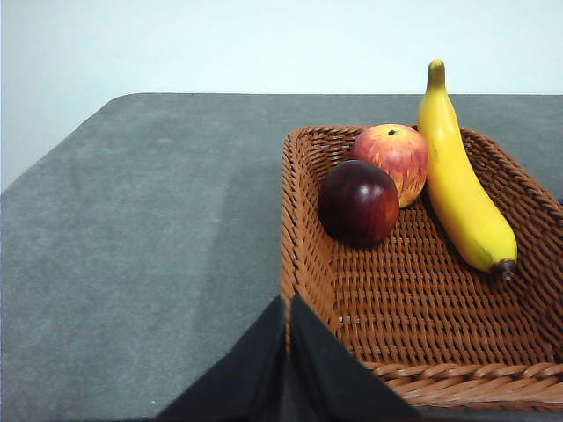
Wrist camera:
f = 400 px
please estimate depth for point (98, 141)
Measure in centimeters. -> Approx. 52.1 cm
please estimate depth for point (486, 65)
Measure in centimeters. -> Approx. 67.9 cm
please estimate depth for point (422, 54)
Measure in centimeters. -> Approx. 66.7 cm
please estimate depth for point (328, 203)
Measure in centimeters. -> Approx. 31.1 cm
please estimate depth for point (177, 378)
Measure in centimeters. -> Approx. 23.3 cm
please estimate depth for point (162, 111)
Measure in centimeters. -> Approx. 63.4 cm
